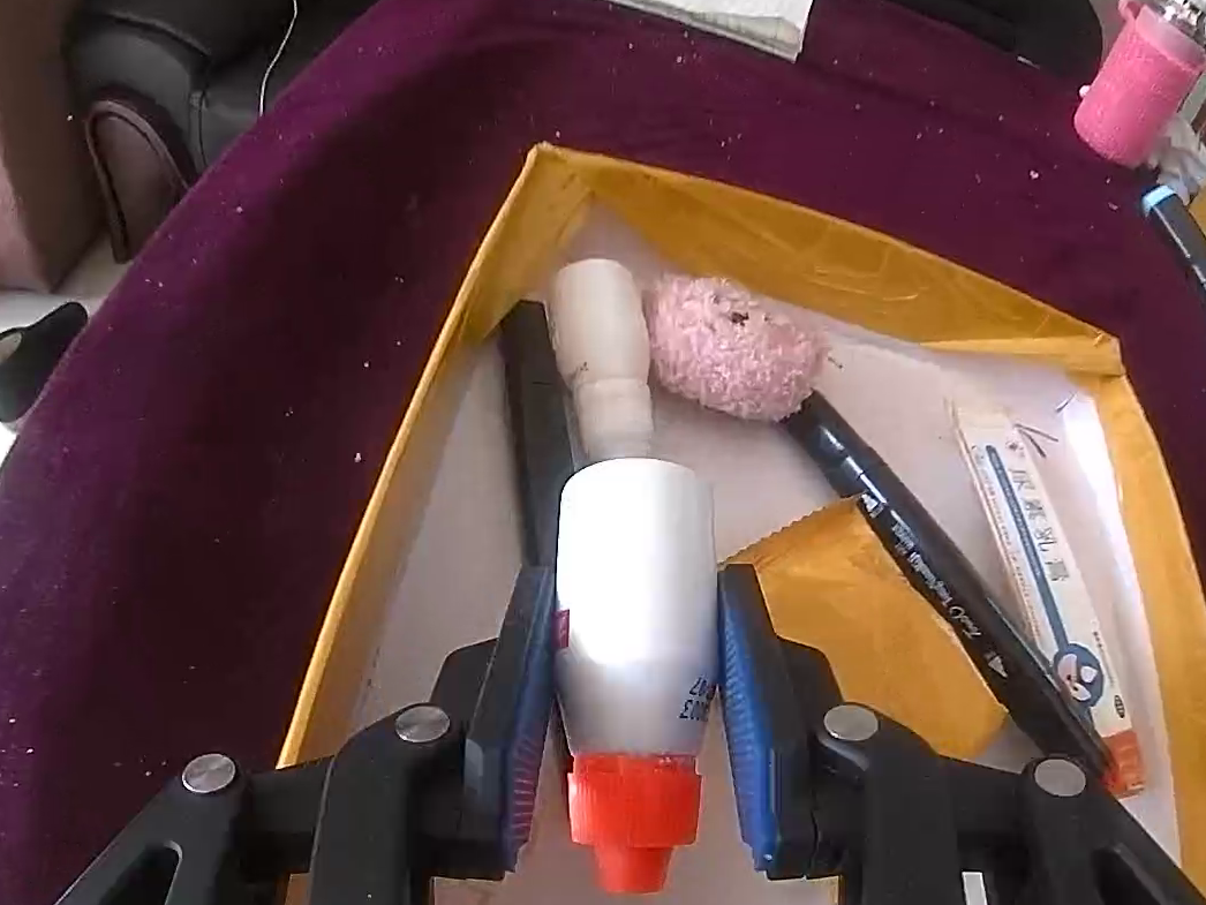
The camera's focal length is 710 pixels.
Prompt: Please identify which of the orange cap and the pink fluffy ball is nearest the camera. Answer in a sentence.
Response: Measured from the camera, the closer of the orange cap and the pink fluffy ball is the orange cap.

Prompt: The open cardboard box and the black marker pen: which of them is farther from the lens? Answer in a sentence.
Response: When the open cardboard box and the black marker pen are compared by camera distance, the farther is the black marker pen.

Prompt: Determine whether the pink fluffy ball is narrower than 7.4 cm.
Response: yes

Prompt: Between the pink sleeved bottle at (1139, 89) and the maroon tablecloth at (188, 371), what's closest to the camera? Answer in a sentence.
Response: Comparing how far the pink sleeved bottle at (1139, 89) and the maroon tablecloth are from the camera, the nearer is the maroon tablecloth.

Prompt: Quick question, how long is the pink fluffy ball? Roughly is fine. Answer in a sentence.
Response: Lengthwise, the pink fluffy ball comes in at around 5 cm.

